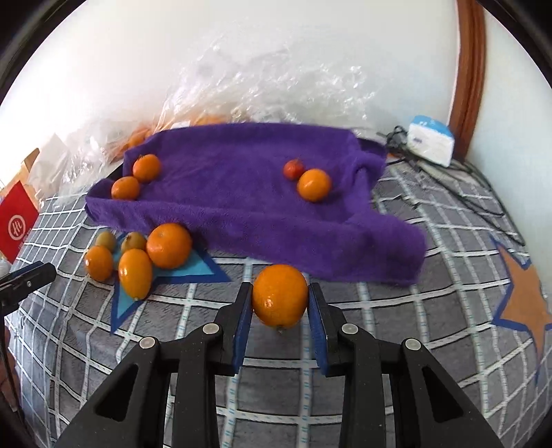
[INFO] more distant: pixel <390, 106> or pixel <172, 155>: pixel <390, 106>
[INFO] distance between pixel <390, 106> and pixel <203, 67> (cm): 41
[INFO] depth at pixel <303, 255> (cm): 15
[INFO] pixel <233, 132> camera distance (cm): 30
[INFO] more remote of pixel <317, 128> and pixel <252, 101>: pixel <252, 101>
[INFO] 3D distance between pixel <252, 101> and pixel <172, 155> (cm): 18
